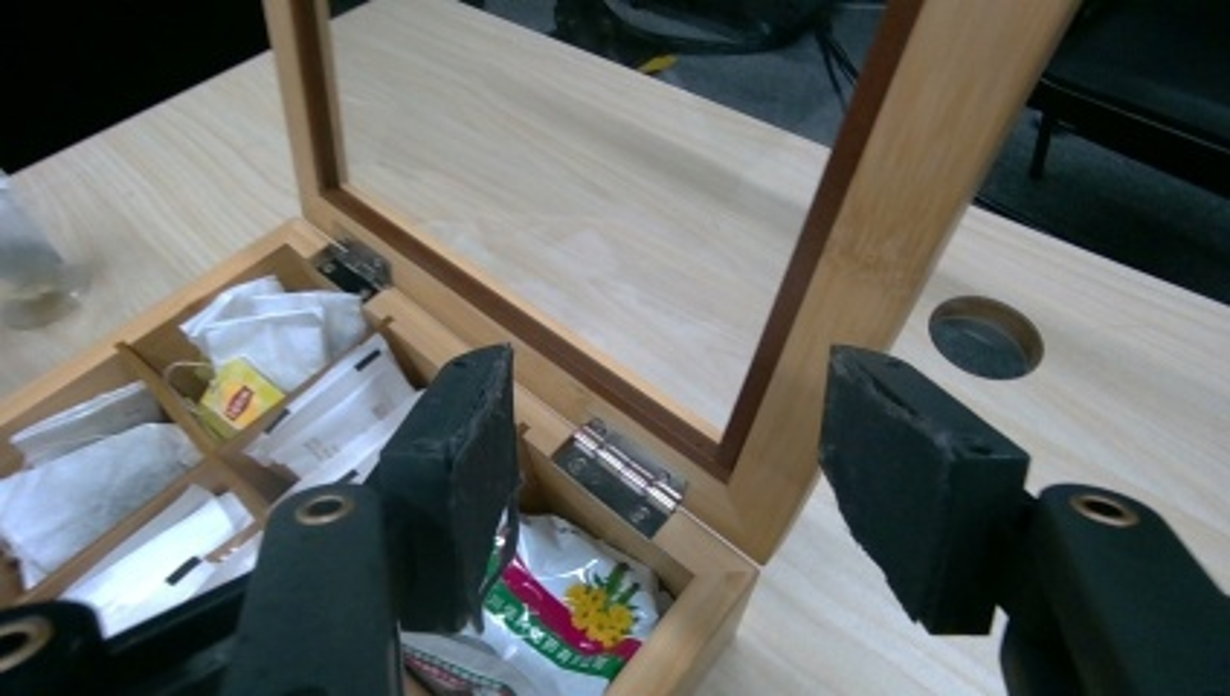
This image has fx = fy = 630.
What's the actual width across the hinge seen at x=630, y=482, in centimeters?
1.8 cm

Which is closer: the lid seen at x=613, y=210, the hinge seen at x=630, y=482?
The hinge

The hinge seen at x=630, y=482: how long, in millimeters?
37 mm

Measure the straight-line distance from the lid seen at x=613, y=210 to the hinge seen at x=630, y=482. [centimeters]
21.7 cm

